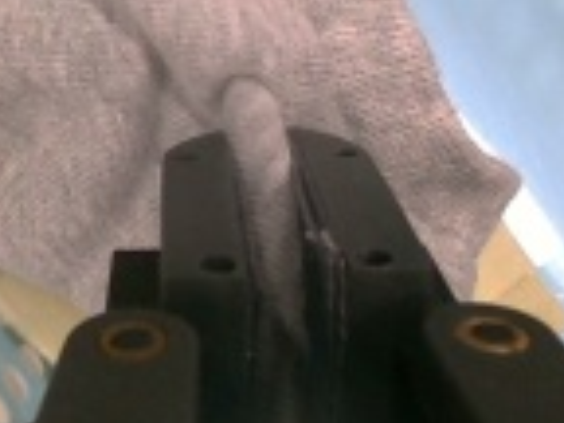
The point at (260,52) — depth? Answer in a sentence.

From the viewpoint of this photo, the point at (260,52) is 13.8 cm away.

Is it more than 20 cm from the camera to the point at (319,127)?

no

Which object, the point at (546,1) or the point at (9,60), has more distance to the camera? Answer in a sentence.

Given the point at (546,1) and the point at (9,60), the farther one from the lens is the point at (546,1).

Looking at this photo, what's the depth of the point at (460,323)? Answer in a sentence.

The camera sees the point at (460,323) at a depth of 7.5 cm.

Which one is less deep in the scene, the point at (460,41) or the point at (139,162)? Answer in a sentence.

Of the point at (460,41) and the point at (139,162), the camera is closer to the point at (139,162).

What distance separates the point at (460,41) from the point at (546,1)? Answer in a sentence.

The distance of the point at (460,41) from the point at (546,1) is about 2.6 cm.

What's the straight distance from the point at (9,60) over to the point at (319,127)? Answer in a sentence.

Measured in 3D, the distance from the point at (9,60) to the point at (319,127) is 5.5 cm.

